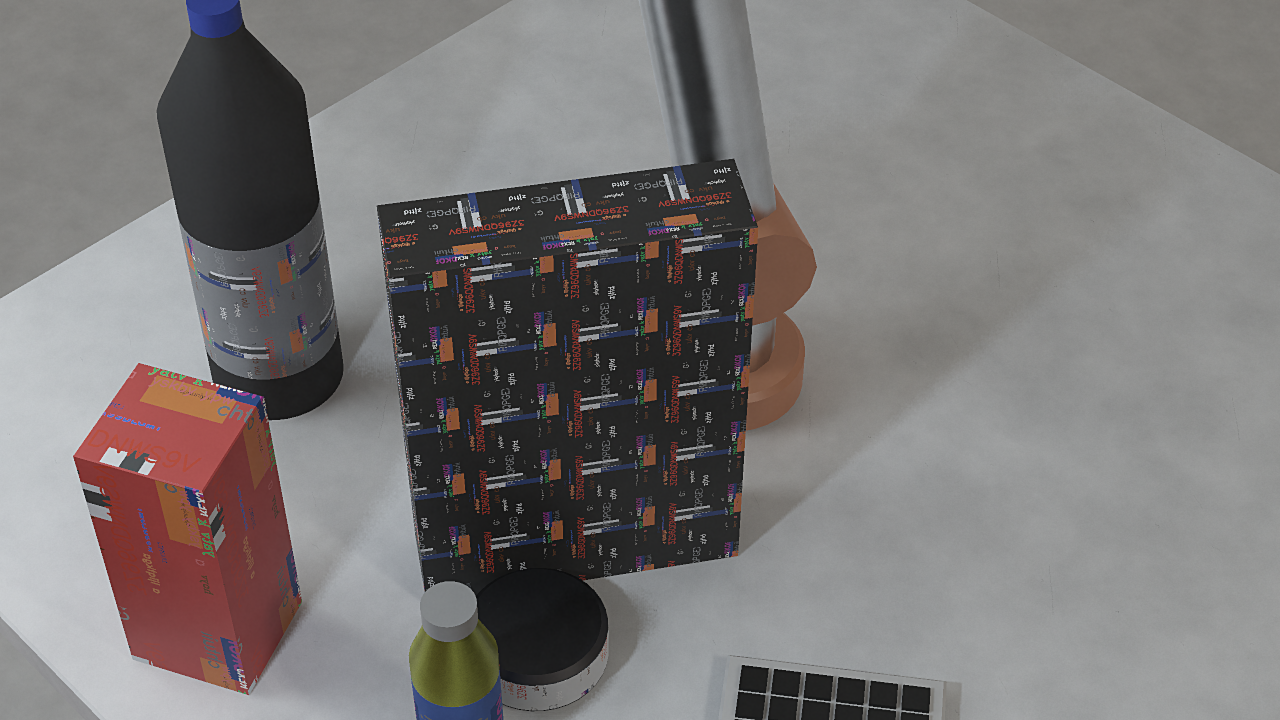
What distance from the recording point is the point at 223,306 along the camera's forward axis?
1.323 metres

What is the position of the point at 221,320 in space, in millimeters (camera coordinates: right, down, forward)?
(-265, -25, 1334)

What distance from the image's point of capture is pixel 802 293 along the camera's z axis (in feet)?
4.336

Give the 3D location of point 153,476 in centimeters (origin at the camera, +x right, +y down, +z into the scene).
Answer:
(-25.8, 6.2, 111.6)

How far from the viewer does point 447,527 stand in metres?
1.242

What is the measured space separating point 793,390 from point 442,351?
1.082 ft

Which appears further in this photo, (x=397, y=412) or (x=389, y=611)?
(x=397, y=412)

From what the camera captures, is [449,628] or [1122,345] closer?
[449,628]

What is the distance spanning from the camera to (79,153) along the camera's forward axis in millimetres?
2780

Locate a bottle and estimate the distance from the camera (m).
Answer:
(454, 659), 1.117 m

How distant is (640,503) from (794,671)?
0.442 feet

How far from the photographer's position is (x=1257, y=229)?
152.6 cm

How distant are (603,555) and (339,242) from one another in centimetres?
35.8

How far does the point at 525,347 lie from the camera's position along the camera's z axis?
3.756ft

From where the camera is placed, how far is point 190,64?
1216 millimetres

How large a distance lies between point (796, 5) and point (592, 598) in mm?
642

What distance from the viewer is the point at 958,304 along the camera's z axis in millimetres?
1473

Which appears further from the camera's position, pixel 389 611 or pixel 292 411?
pixel 292 411
